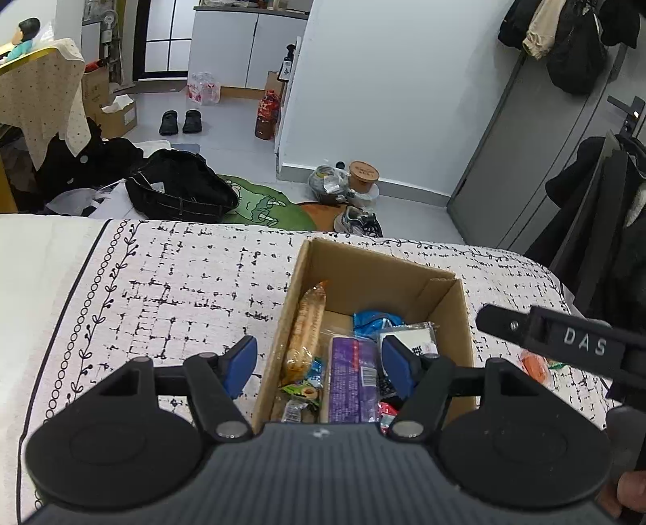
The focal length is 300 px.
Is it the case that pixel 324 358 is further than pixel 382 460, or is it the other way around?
pixel 324 358

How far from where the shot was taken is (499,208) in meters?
1.153

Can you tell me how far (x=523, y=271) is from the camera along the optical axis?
1.494ft

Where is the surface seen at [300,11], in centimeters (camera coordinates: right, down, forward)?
(-15.3, -192.6, 163.0)

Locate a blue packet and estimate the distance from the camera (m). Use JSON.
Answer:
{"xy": [372, 320], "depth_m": 0.302}

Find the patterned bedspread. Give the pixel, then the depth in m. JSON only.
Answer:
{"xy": [181, 279], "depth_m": 0.318}

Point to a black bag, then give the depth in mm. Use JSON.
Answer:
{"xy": [181, 190], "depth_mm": 853}

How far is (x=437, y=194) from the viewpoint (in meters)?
1.471

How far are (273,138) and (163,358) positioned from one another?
61.15 inches

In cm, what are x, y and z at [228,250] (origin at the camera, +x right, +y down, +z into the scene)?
(-11.3, -2.3, 35.5)

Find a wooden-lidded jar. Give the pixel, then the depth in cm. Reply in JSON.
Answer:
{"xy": [362, 175], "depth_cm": 121.2}

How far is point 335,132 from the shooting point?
48.18 inches

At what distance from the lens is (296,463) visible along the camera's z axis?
0.162ft

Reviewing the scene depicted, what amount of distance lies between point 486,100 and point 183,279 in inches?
56.85

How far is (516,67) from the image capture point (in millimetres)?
925

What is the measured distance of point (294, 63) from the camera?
108.4cm

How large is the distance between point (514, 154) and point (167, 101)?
226.1 centimetres

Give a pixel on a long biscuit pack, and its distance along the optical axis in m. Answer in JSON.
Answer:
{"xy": [309, 322], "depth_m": 0.273}

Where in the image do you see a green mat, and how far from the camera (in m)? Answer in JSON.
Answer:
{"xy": [267, 206], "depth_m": 1.170}

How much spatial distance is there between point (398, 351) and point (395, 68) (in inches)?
49.86

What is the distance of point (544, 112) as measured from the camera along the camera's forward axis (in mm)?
841

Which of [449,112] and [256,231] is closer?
[256,231]

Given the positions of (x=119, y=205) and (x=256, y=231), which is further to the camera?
(x=119, y=205)
